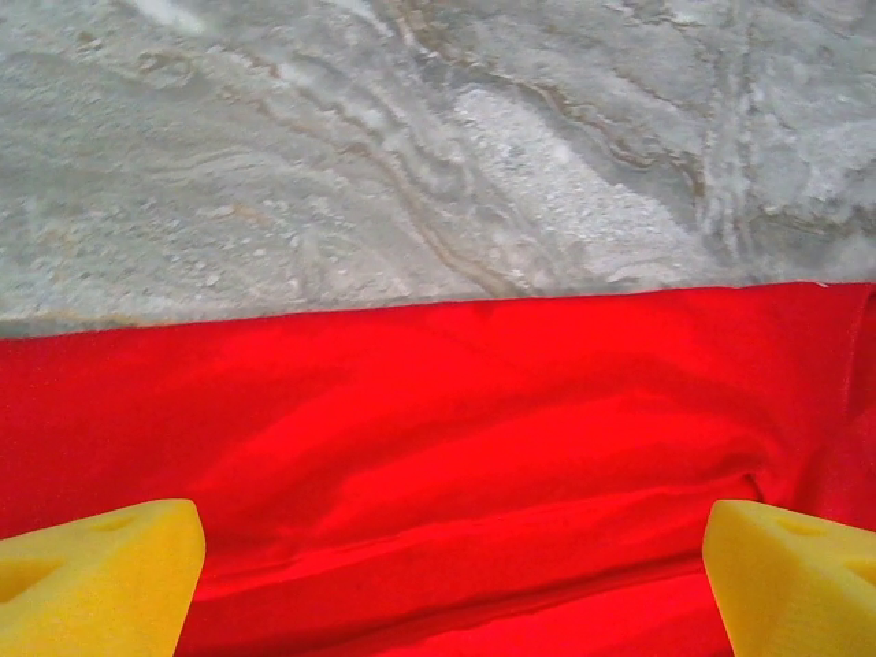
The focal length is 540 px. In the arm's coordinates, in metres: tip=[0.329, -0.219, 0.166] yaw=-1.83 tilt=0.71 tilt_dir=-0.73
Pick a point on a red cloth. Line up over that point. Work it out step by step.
Red cloth: pixel (452, 424)
Going straight down, the gripper lands at: (328, 469)
Gap right in the image ≈ 0.055 m
Gap up in the image ≈ 0.019 m
Image right, in the arm's axes = (cos(yaw), sin(yaw)) = (cos(-1.83), sin(-1.83)) = (-0.256, -0.967)
Image up, in the arm's axes = (-sin(yaw), cos(yaw)) = (0.967, -0.256)
Move = gap right · image right + gap up · image up = 0.055 · (-0.256, -0.967) + 0.019 · (0.967, -0.256) = (0.004, -0.058) m
New position = tip + move = (0.329, -0.219) + (0.004, -0.058) = (0.333, -0.277) m
Distance to move = √(0.004² + (-0.058)²) = 0.058 m
Already lined up (within 0.02 m)? 0.058 ≥ 0.02, so no
